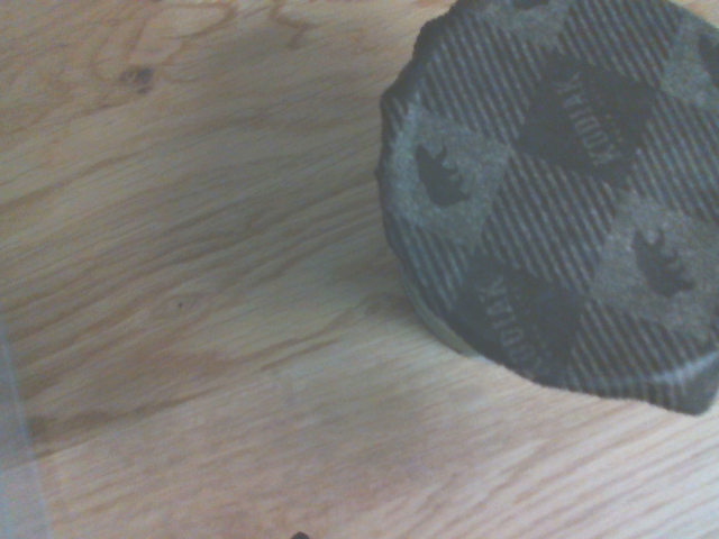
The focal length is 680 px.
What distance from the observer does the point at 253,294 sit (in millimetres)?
223

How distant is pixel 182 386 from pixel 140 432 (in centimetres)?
1.8

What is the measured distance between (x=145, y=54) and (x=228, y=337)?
0.103 metres

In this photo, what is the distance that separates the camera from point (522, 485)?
212mm

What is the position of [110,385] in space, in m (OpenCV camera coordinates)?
(-0.079, 0.039, 0.216)

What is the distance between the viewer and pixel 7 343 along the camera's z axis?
21.6 cm

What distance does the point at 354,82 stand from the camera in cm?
23.8

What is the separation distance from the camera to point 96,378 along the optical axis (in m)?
0.216

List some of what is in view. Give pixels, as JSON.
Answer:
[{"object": "cereal lid", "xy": [561, 191]}]

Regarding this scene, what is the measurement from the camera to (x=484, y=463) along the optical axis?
8.41 inches

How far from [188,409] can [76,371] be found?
0.037 metres

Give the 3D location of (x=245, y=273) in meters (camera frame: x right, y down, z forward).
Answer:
(-0.038, 0.003, 0.224)

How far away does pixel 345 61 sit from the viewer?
0.240 m

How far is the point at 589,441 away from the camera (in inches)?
8.44

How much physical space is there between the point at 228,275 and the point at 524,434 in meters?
0.107
